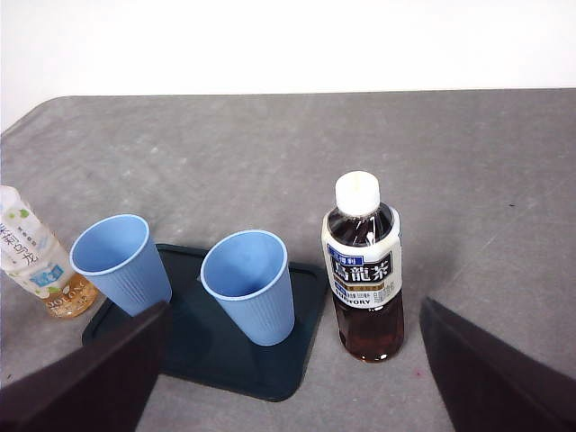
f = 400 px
Width of the bottle at column 361, row 229 greater than 40 millimetres?
Options: Yes | No
-> Yes
Who's closer to the camera, the tray or the bottle at column 361, row 229?
Options: the tray | the bottle
-> the bottle
